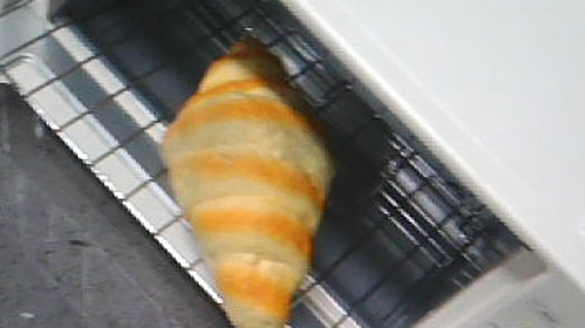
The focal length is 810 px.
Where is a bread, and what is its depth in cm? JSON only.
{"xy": [247, 158], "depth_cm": 36.2}
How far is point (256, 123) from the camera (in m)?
0.365
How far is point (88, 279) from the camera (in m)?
0.435
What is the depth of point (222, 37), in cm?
48.9
